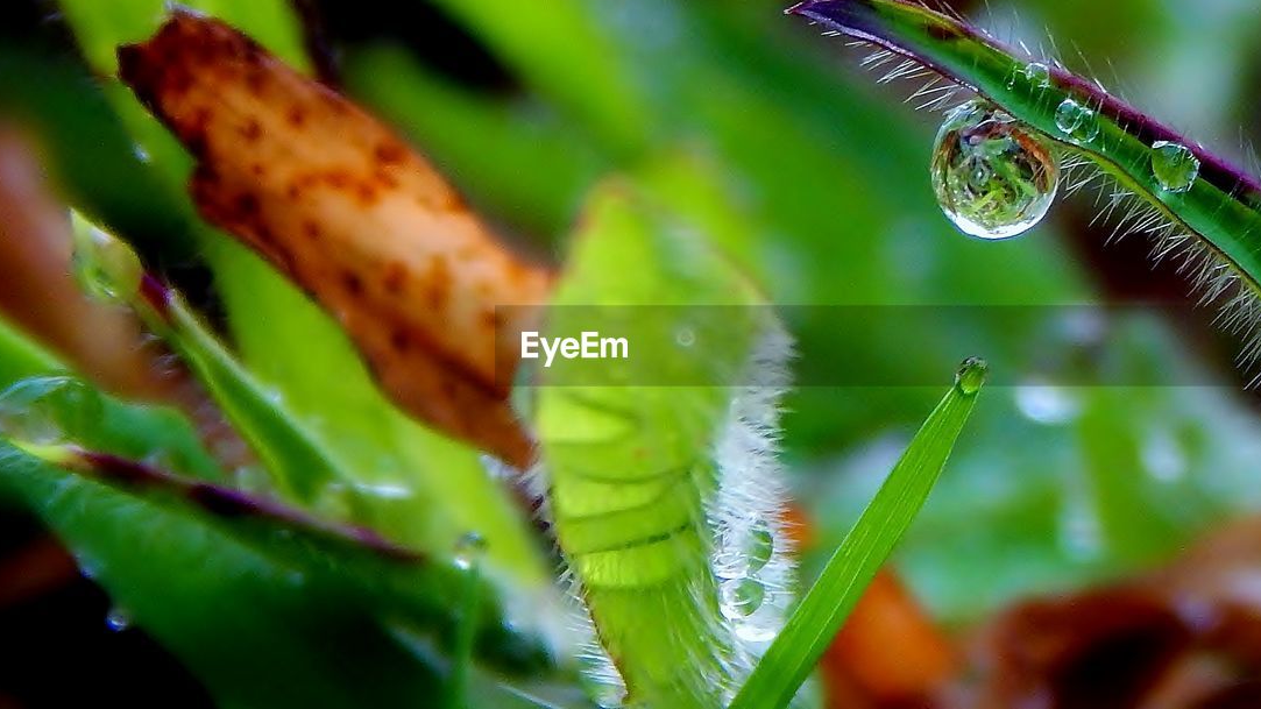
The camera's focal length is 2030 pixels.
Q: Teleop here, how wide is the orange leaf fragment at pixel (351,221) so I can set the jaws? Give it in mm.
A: 4 mm
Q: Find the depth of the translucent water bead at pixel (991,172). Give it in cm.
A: 4.1 cm
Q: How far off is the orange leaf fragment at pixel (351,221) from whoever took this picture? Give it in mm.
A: 49 mm
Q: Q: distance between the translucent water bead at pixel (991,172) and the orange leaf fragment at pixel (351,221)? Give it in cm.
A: 1.7 cm
